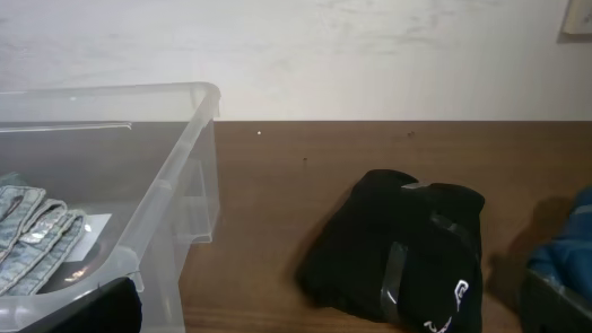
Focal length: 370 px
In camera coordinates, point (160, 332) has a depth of 9.5 inches.
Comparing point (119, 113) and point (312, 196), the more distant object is point (312, 196).
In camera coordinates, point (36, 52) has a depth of 24.2 inches.
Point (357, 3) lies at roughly 21.1 inches from the camera.
